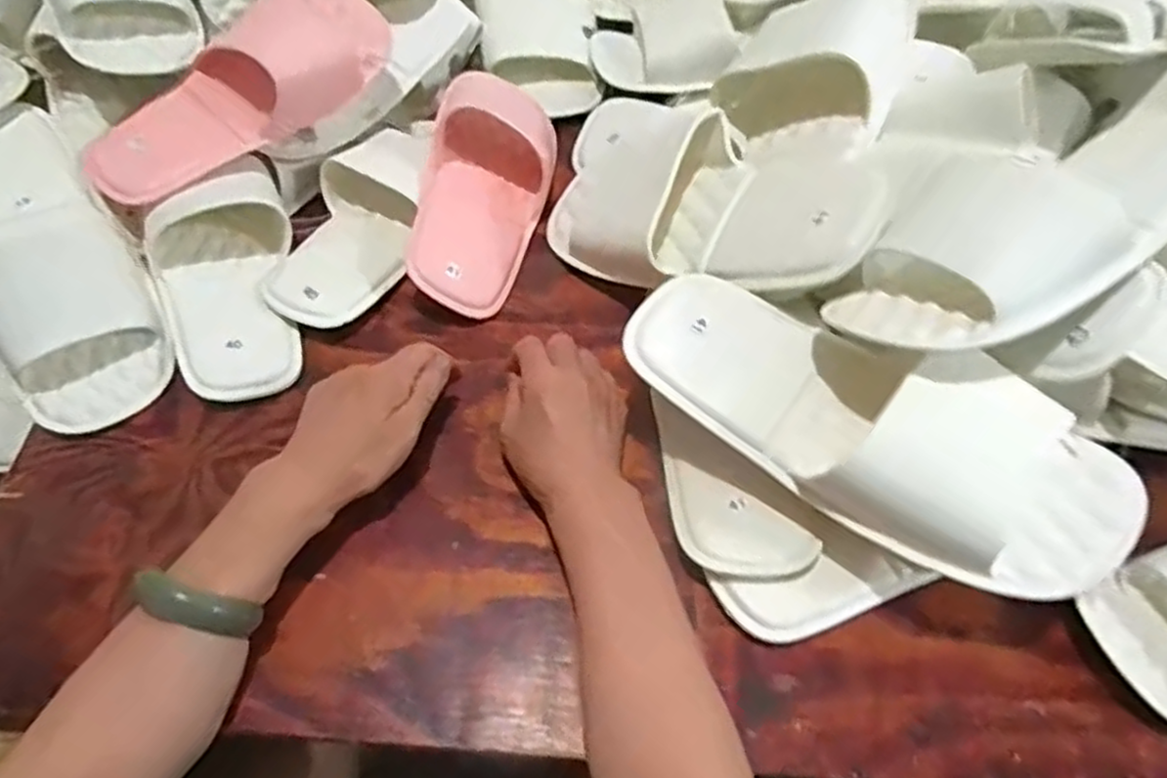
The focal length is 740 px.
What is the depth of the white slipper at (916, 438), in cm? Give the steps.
Edge pixels: (652, 292), (1115, 570)
Physical size across the line of sight ≈ 28.9 cm
Size in the image = √((1115 − 652)² + (570 − 292)²) = 540 px
Depth = focal length × physical size / size in the image = 740 × 28.9 / 540 = 39.6 cm
